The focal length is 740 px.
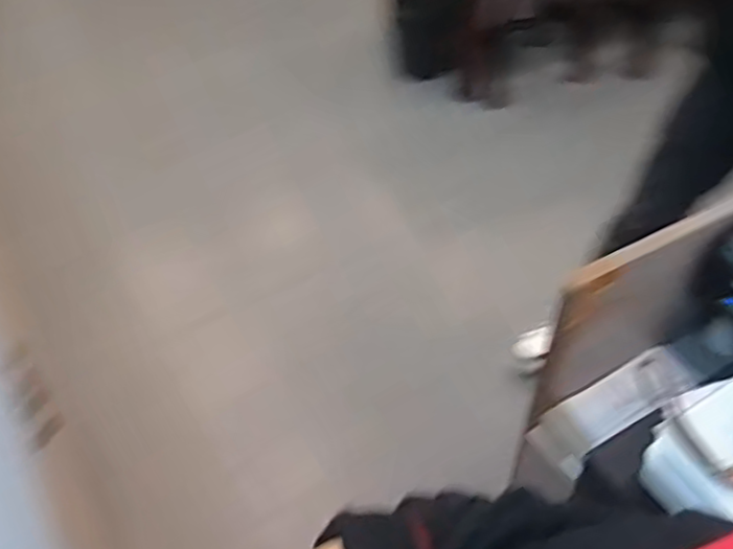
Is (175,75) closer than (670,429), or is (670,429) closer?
(670,429)

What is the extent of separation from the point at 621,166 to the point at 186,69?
1.45 meters

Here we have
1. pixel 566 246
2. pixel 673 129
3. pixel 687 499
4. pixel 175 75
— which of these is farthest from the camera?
pixel 175 75

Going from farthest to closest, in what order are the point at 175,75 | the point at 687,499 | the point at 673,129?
the point at 175,75 > the point at 673,129 > the point at 687,499

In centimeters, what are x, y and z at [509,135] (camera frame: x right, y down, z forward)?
(44.7, -43.3, 229.2)

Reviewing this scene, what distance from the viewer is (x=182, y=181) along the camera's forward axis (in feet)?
8.70

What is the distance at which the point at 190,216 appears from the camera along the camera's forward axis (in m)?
2.67

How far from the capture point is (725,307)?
76.8cm

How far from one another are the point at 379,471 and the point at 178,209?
115.2 cm

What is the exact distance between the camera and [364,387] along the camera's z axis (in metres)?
2.41

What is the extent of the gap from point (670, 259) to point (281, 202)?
196.5 centimetres

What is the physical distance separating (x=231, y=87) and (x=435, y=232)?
842mm

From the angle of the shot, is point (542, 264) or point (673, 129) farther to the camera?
point (542, 264)

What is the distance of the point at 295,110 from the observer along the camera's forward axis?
8.153ft

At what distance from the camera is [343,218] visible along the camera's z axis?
2.58m

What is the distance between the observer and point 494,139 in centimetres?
231.6

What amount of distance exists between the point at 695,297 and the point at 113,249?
7.518 feet

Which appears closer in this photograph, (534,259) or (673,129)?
(673,129)

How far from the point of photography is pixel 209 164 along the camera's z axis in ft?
8.64

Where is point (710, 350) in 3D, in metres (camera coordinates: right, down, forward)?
(0.388, 0.086, 0.813)

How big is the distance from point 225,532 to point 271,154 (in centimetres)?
135.8

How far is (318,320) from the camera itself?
7.966 ft

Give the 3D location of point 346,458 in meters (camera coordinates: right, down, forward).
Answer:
(-0.067, 0.630, 2.530)
